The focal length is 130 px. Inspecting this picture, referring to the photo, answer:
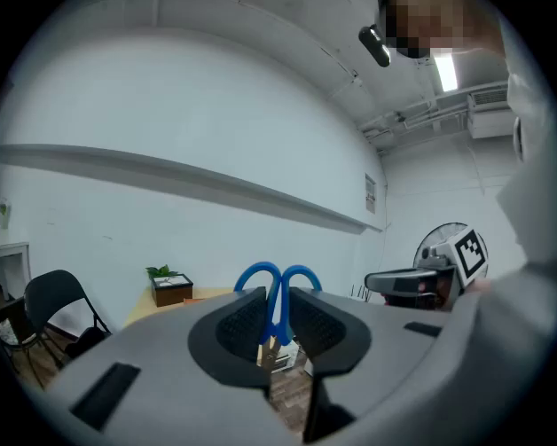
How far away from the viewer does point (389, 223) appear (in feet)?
7.181

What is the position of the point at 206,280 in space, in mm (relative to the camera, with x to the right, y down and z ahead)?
(-514, 412, 844)

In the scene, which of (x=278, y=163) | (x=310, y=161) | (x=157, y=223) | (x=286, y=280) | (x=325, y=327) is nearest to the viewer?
(x=325, y=327)

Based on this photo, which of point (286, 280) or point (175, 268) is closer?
point (286, 280)

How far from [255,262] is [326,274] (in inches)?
36.75

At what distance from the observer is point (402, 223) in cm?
199.1

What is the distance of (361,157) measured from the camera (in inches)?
72.87

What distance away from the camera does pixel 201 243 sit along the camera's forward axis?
844 millimetres

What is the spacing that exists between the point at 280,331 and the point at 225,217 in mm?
930

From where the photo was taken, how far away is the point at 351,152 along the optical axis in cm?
167.7

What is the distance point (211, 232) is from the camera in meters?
0.882

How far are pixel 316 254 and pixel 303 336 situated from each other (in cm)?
140.0

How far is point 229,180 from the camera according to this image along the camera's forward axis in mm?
874

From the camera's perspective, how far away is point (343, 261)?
1687 mm

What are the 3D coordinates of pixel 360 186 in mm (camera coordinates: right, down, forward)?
(1187, -527, 1728)

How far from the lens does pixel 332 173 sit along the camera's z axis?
1.363m

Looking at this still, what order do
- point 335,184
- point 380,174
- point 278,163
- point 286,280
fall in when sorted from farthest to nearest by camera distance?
point 380,174 > point 335,184 > point 278,163 > point 286,280

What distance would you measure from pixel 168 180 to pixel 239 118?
68.0 centimetres

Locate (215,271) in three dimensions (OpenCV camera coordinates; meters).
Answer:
(-0.456, 0.352, 0.880)

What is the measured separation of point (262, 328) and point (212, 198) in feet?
3.121

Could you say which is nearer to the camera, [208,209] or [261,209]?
[208,209]

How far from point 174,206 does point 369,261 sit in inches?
110.45
